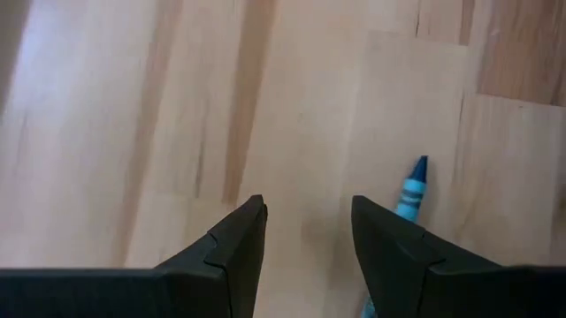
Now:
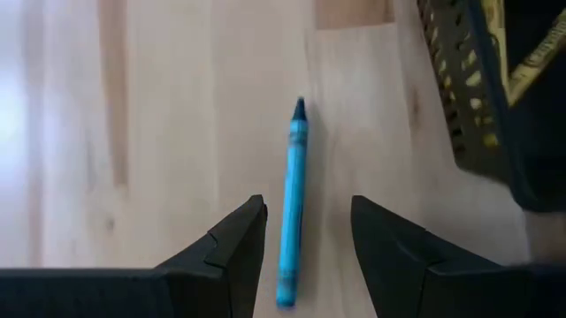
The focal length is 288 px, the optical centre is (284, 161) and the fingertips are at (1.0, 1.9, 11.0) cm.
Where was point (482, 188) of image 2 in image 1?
out of view
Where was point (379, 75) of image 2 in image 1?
[533, 160]
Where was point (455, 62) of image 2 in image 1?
out of view
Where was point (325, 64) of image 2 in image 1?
[476, 130]
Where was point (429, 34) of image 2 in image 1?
out of view
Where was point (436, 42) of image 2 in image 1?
out of view
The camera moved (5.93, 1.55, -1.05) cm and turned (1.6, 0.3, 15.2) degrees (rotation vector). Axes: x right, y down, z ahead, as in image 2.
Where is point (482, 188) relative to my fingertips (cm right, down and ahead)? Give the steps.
In image 1: out of view, so can't triangulate
Estimated depth ≈ 12.7 cm
Right of the camera = (x - centre x) · depth / focal length = (482 - 284) · 12.7 / 288 = 8.7 cm
Down from the camera = (y - centre y) · depth / focal length = (188 - 161) · 12.7 / 288 = 1.2 cm
From the fingertips = (right, down, depth) - fingertips = (8.7, 1.2, 12.7) - (1.0, 1.9, 11.0) = (7.7, -0.7, 1.7) cm
If I closed now, would that point be between the fingertips? no
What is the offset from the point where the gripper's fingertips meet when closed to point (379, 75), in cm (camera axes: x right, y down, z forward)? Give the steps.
In image 1: (533, 160)
Lens distortion: small
With the camera's turn undone = (533, 160) rotated by (-1.6, -0.3, -15.2) degrees = (522, 103)
Parallax in x = 522 - 379 = 143 px
Pixels from centre = 522 - 284 = 238 px
Depth = (focal length · move right - pixels from centre · move ahead) / parallax = (288 · 5.93 - 238 · (-1.05)) / 143 = (1707.84 - (-249.9)) / 143 = 1957.74 / 143 = 13.7 cm
Right of the camera = (x - centre x) · depth / focal length = (379 - 284) · 13.7 / 288 = 4.5 cm
Down from the camera = (y - centre y) · depth / focal length = (75 - 161) · 13.7 / 288 = -4.1 cm
From the fingertips = (right, down, depth) - fingertips = (4.5, -4.1, 13.7) - (1.0, 1.9, 11.0) = (3.5, -6.0, 2.7) cm
If I closed now, would that point be between the fingertips? no
